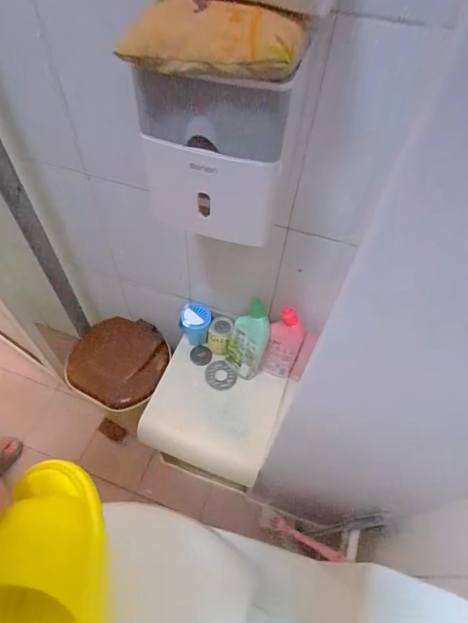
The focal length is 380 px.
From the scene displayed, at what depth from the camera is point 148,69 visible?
384 mm

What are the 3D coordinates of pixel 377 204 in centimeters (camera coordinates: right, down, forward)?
(24.0, -17.9, 65.8)

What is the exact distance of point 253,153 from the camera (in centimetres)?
44.8

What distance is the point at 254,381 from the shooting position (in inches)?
35.73

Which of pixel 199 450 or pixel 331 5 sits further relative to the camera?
pixel 199 450

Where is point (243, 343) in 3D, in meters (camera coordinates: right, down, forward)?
(0.021, 0.077, 0.869)

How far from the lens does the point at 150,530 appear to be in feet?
2.200

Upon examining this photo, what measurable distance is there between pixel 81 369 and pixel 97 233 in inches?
13.67

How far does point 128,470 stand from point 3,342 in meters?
0.656

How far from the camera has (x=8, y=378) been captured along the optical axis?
1229 millimetres

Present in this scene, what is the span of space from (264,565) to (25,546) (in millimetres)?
475

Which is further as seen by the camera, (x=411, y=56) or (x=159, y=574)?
(x=159, y=574)

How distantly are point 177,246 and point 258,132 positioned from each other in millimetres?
395

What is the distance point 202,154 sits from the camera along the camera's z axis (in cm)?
46.7

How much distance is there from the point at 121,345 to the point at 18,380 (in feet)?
1.620

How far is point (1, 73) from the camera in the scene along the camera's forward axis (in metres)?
0.608

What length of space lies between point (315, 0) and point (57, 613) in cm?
59.2

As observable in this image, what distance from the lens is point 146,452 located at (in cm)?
111.7

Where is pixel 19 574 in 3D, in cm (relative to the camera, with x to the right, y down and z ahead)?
(-18.6, 22.7, 30.5)

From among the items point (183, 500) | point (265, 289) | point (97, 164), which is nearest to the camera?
point (97, 164)

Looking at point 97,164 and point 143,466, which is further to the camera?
point 143,466

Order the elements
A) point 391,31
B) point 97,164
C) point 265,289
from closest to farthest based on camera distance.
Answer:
point 391,31
point 97,164
point 265,289

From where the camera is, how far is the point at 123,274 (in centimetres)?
94.3
